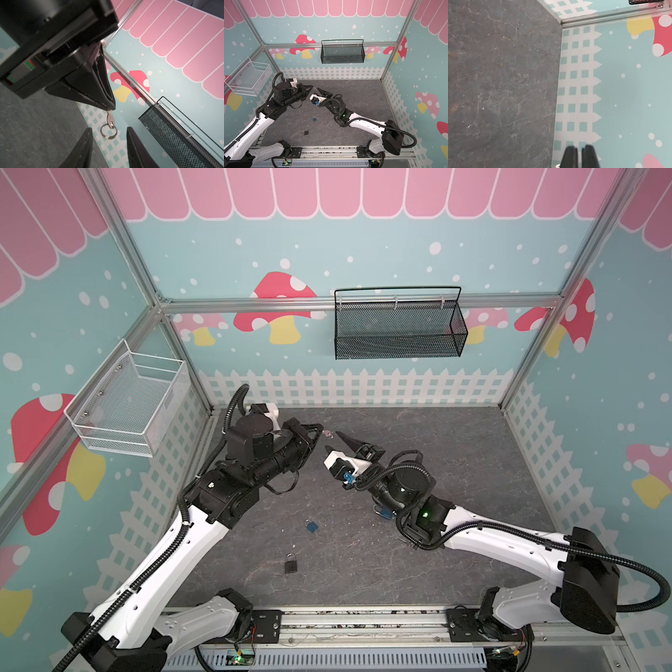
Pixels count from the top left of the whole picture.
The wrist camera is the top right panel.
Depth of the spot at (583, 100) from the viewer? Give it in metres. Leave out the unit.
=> 0.881
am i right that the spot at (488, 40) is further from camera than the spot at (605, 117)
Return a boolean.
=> False
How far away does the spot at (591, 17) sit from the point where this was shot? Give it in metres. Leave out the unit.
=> 0.914
